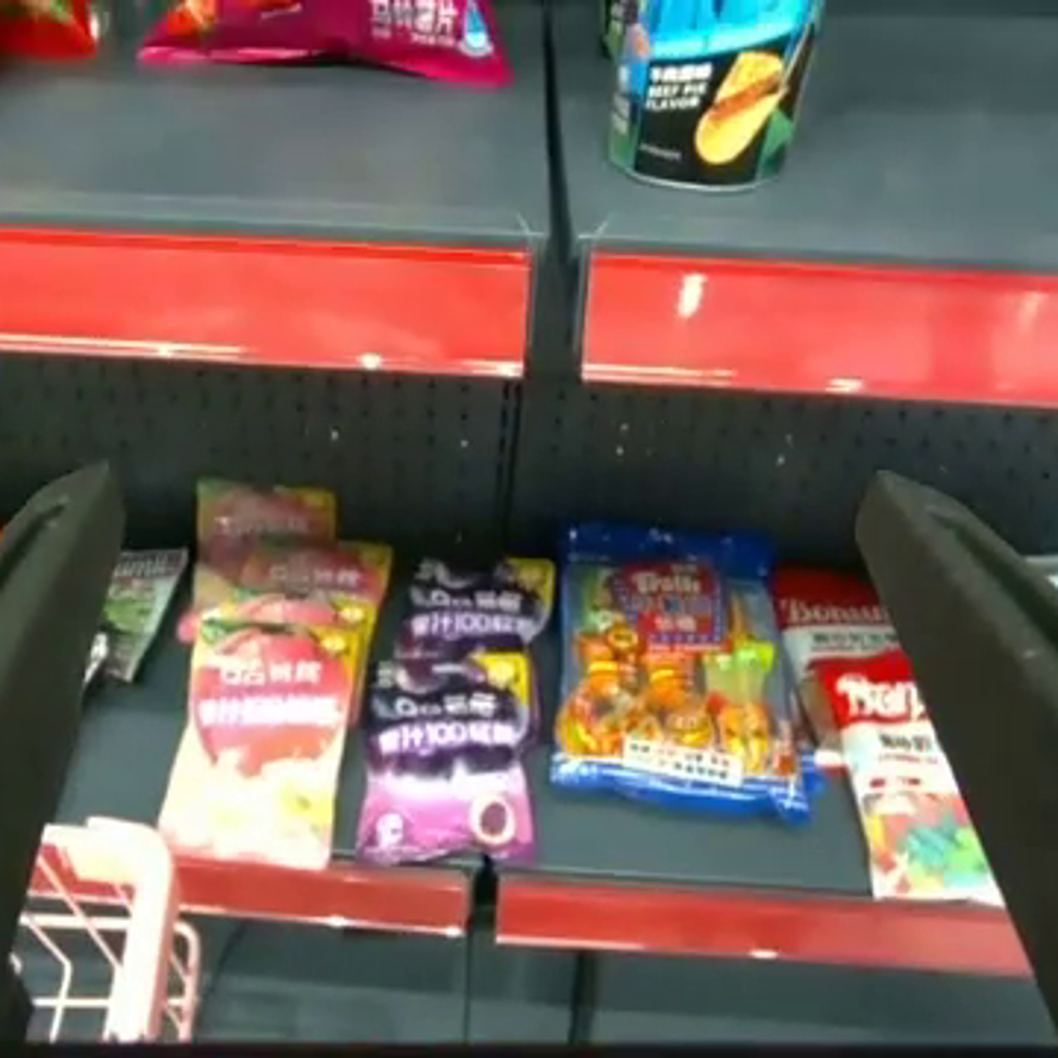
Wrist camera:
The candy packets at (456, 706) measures 4.4 in across.
